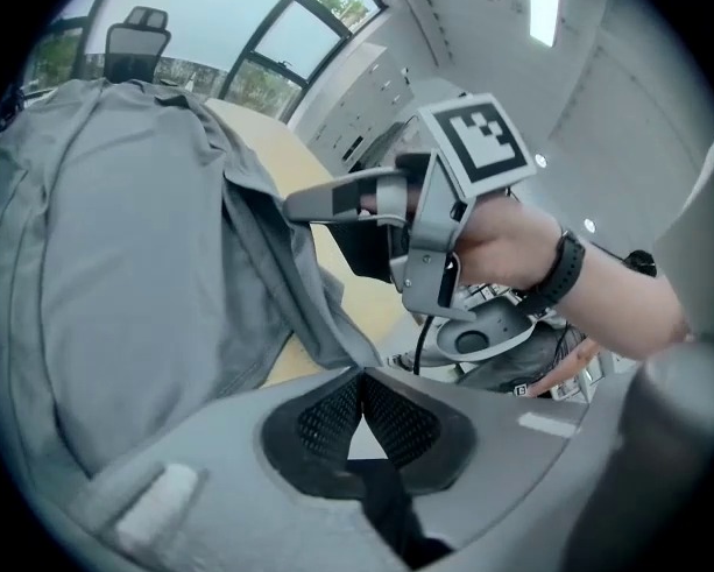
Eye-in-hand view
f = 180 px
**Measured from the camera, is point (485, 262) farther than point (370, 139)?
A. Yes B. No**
B

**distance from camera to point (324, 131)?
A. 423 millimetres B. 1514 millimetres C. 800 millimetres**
B

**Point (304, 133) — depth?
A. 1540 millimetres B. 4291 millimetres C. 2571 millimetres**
A

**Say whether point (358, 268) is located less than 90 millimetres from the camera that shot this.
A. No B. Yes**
A

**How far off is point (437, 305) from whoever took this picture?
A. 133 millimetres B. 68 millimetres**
A

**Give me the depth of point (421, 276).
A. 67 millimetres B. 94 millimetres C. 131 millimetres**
C

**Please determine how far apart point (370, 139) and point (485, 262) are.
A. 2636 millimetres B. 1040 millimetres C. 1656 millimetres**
A

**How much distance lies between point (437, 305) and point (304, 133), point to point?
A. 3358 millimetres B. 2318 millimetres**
B

